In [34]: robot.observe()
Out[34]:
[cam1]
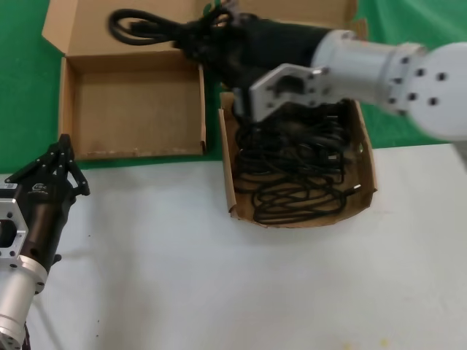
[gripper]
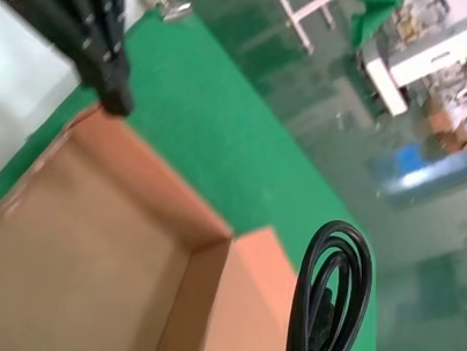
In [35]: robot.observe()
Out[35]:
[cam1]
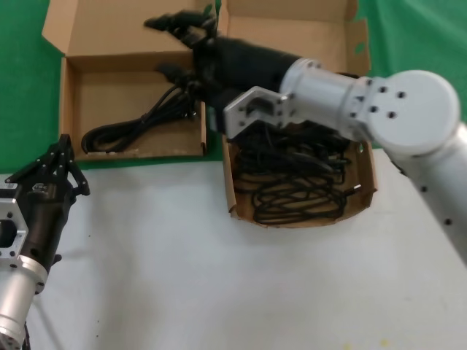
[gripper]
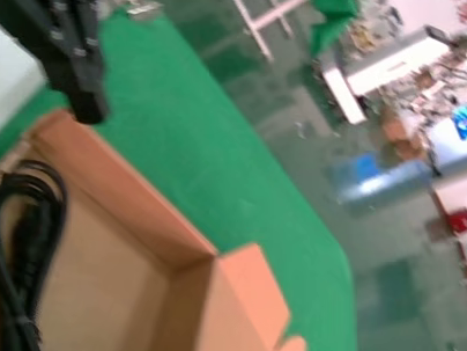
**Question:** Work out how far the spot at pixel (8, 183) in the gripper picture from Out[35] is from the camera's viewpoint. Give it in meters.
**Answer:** Maybe 0.32m.

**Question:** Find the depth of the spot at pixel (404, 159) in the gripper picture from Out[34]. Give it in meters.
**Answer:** Around 4.36m.

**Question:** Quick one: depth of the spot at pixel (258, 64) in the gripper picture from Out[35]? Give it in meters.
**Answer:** The camera is 3.43m from the spot at pixel (258, 64) in the gripper picture from Out[35].

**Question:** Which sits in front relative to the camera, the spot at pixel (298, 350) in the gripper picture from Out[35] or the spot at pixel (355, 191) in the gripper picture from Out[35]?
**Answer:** That would be the spot at pixel (298, 350) in the gripper picture from Out[35].

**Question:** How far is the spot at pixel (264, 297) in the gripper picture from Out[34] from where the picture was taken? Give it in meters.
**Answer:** I'd say 0.50m.

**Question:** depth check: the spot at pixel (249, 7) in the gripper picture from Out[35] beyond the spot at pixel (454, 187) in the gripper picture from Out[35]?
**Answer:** no

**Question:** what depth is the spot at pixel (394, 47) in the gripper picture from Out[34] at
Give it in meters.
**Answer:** 4.79m from the camera.

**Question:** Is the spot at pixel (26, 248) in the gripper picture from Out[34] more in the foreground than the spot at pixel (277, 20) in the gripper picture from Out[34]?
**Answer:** yes

